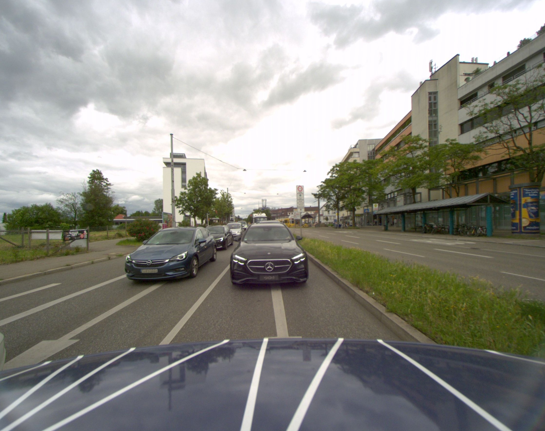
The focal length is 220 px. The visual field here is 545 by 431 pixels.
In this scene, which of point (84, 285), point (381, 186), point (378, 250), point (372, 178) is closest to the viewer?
point (84, 285)

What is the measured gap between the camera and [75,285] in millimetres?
6201

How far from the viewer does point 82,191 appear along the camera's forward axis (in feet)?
171

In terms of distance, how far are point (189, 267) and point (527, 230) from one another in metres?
24.2

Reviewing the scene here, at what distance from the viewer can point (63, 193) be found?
145 ft

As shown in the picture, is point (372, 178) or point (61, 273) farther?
point (372, 178)

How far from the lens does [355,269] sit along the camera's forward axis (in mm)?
6299

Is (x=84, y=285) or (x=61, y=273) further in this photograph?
(x=61, y=273)

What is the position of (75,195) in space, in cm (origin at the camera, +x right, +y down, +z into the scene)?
(-4159, -407, 4590)

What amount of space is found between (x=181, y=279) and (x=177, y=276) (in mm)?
121

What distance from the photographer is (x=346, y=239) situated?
20569 mm

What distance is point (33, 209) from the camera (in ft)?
124

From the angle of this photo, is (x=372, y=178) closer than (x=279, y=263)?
No

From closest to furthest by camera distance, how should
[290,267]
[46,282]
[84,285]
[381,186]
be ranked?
[290,267], [84,285], [46,282], [381,186]

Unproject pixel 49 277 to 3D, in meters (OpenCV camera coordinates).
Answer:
(-7.45, 2.08, 7.09)

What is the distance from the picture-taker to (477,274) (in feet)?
23.8

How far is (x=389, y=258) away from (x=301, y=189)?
8113mm

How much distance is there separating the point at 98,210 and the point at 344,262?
57.5 meters

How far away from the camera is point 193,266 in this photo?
20.3 feet

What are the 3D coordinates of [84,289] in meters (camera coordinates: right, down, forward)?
(-5.05, 2.00, 5.72)

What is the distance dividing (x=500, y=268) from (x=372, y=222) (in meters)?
50.7

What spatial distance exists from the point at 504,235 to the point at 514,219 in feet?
12.2

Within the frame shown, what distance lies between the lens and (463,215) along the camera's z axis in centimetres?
3141
